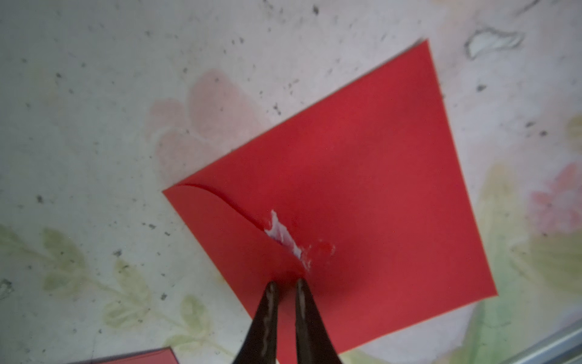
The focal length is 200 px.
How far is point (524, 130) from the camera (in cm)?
7.6
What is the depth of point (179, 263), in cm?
9.4
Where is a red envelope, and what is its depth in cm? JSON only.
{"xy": [354, 171], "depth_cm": 8.1}
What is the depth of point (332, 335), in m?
0.104
